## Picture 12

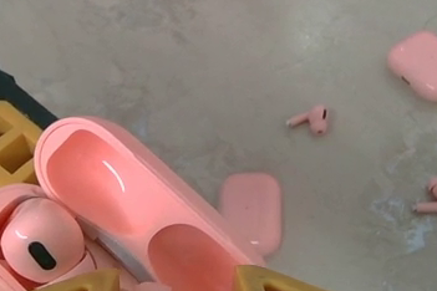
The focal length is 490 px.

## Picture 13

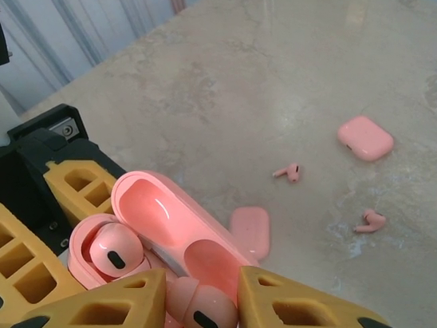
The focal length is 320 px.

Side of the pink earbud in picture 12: left.
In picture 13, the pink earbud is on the left.
